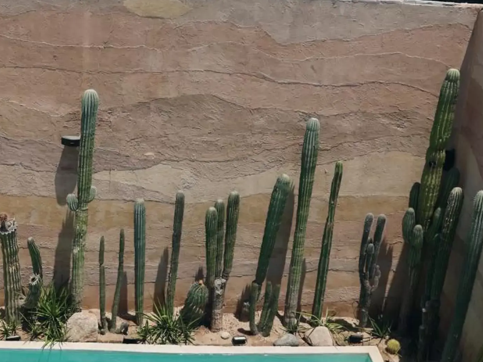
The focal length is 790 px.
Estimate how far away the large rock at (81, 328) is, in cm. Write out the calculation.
Endpoints: (65, 326), (98, 326)
Actual size ≈ 33.1 cm
Size in pixels = 98 − 65 = 33 px
Depth = focal length × actual size / size in pixels = 790 × 33.1 / 33 = 792.4 cm
